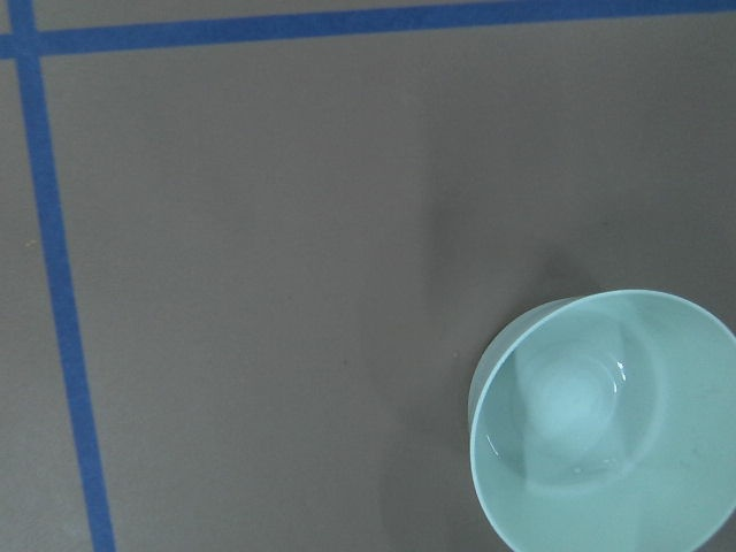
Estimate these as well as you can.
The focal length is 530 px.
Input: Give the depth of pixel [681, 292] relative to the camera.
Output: That's 9.8 inches.
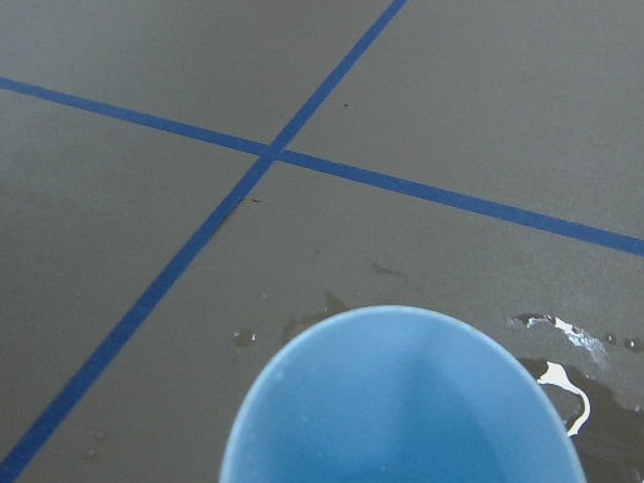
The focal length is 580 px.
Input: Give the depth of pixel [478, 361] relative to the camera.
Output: That's 6.3 inches.
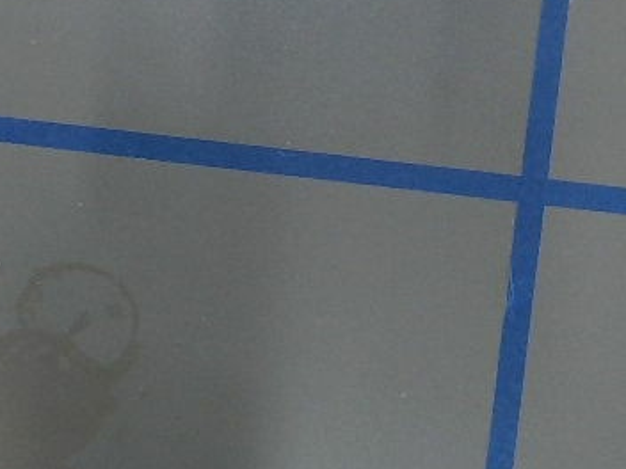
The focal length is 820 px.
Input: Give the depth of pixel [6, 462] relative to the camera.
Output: That's 12.2 inches.
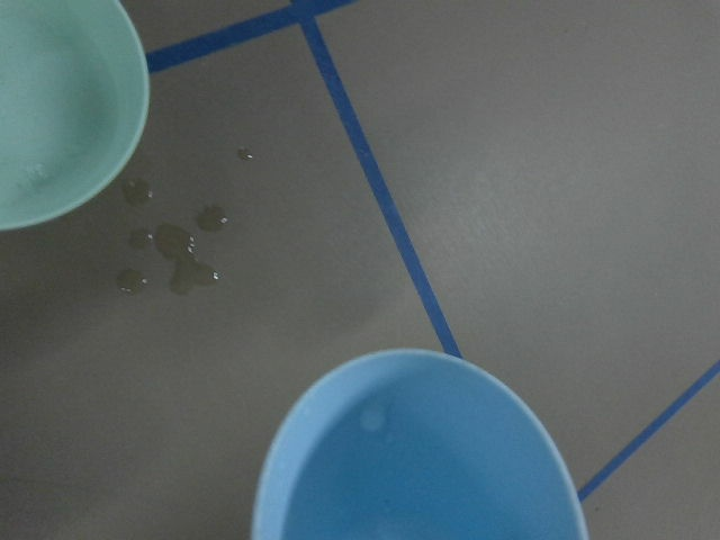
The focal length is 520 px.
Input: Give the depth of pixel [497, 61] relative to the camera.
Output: That's 13.5 inches.
